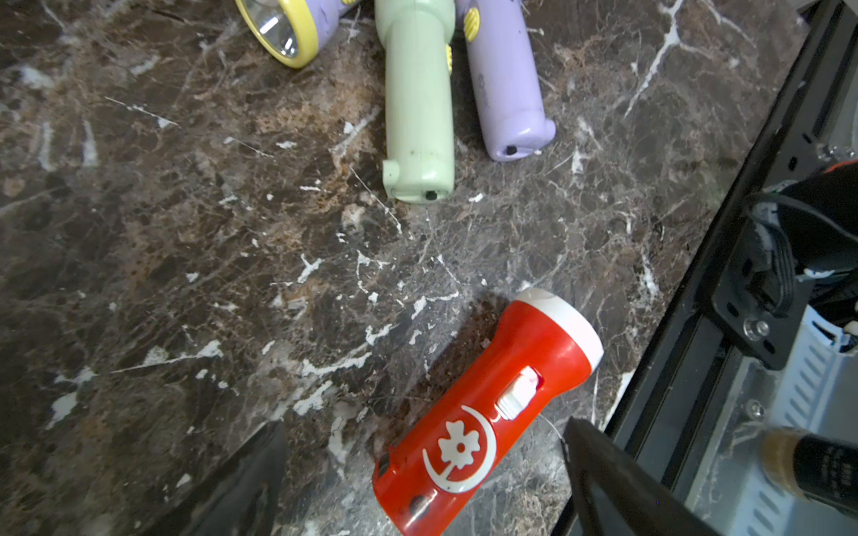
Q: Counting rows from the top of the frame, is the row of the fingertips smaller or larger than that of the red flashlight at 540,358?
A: larger
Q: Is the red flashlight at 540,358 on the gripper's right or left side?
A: right
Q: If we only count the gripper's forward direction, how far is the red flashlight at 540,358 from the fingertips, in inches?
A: 1.6
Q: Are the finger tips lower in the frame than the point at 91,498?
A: no
